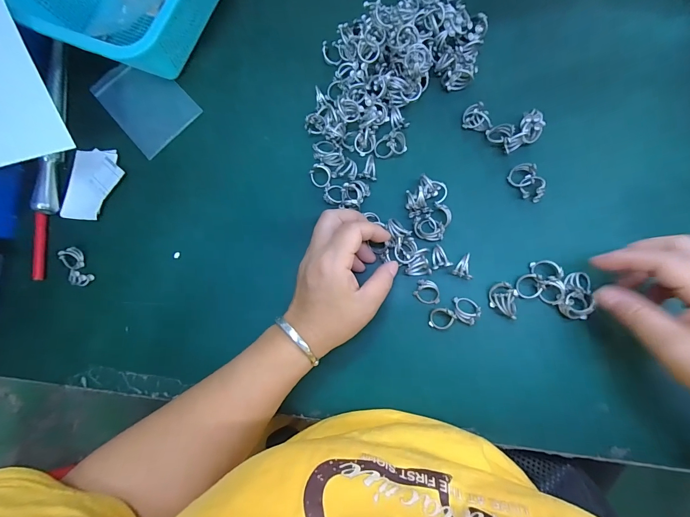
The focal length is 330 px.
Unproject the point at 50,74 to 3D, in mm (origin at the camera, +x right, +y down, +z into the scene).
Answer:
(-321, -201, 355)

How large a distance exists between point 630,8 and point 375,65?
267mm

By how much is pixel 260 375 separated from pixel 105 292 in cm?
22.3

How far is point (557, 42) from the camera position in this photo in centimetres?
33.0

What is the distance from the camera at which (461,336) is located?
0.966 feet

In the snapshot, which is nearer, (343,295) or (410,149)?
(343,295)

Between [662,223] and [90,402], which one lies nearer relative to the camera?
[662,223]

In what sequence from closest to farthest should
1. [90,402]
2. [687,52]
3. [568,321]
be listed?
[568,321] < [687,52] < [90,402]

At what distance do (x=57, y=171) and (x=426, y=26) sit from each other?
16.40 inches

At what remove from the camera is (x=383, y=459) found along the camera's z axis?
18.7 centimetres

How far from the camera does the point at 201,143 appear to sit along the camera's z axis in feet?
1.160

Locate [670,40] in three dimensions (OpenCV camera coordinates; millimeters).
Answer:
(322, -216, 323)

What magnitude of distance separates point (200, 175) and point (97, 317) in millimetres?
186

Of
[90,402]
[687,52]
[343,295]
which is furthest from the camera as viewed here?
[90,402]

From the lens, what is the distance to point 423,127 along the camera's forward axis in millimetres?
327

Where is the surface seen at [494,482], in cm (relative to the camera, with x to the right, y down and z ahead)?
(8.8, 13.2, 19.3)

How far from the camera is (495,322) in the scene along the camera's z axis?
293 millimetres

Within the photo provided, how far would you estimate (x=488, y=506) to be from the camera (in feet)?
0.573

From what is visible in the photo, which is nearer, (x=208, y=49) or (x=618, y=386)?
(x=618, y=386)

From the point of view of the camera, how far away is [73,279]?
335 millimetres

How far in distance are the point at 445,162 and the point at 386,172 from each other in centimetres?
5.8

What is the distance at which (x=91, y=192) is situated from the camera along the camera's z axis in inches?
13.78

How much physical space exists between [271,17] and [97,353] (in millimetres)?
421
